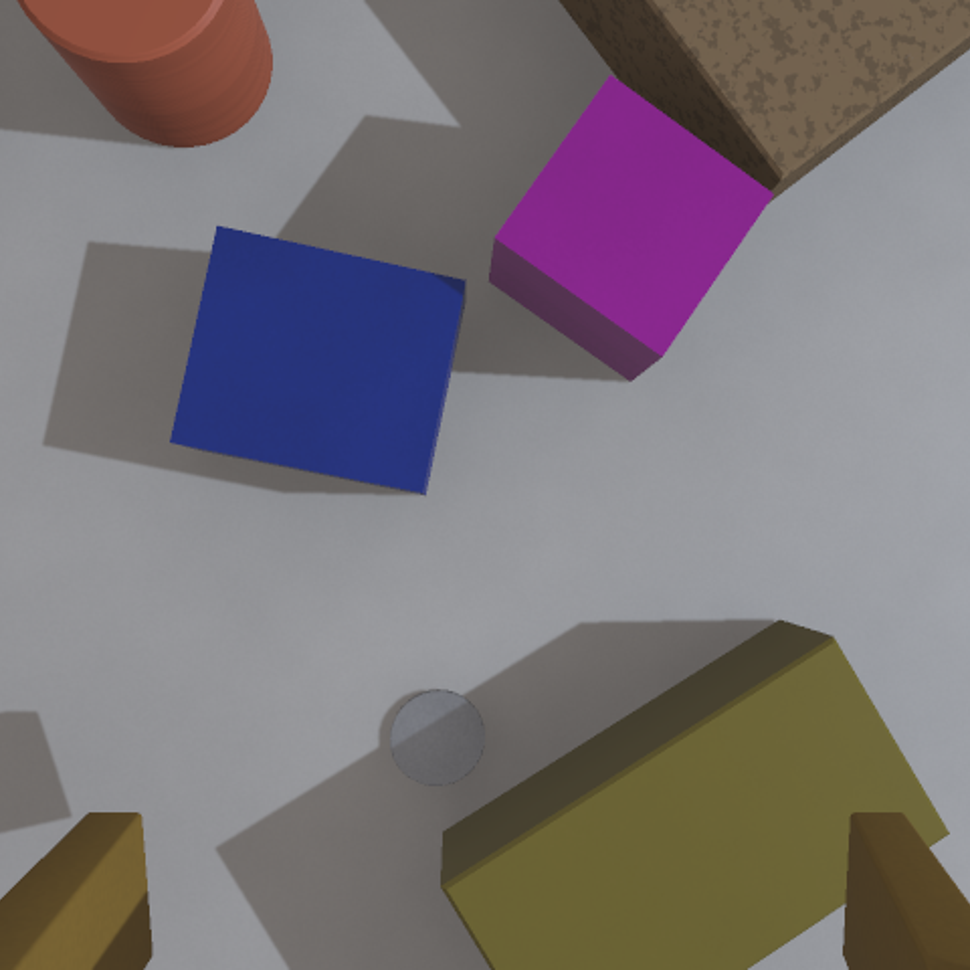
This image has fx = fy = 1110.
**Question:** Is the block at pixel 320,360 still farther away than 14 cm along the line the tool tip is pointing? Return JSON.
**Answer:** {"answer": false}

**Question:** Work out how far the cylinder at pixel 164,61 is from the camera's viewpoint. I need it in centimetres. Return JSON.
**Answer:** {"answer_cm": 18.6}

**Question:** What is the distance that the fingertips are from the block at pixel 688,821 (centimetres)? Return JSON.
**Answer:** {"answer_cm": 6.9}

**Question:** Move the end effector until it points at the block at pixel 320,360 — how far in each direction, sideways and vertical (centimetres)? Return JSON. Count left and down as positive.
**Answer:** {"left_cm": 3.8, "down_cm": -5.7}

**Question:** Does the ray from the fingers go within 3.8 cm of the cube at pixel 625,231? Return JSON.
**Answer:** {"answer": false}

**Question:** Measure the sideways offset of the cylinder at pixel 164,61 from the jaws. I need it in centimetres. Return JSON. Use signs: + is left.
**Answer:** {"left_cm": 5.9}

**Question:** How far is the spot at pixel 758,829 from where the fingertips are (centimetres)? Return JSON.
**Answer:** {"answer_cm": 7.7}

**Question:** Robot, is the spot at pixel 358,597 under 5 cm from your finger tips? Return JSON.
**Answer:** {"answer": false}

